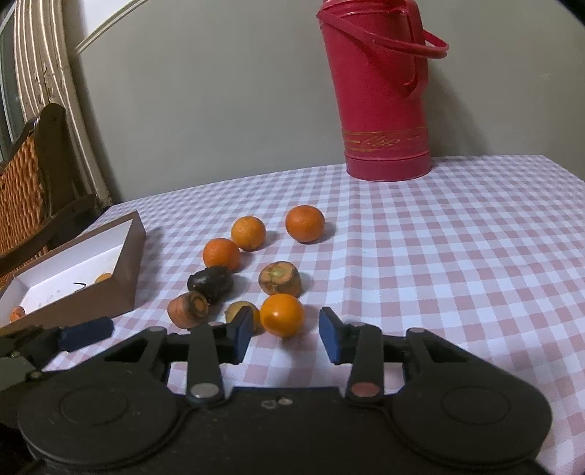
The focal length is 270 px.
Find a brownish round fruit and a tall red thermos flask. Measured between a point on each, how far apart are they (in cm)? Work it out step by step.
Brownish round fruit: pixel (305, 221), depth ≈ 27.7 cm
Tall red thermos flask: pixel (378, 52), depth ≈ 28.6 cm
Gap in the image plane ≈ 26.4 cm
Depth gap = 28.6 − 27.7 = 0.9 cm
Total distance = √(gap in the image plane² + depth gap²) = √(26.4² + 0.9²) = 26.4 cm
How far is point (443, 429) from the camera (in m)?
0.039
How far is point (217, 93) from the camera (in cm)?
51.5
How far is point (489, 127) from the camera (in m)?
0.405
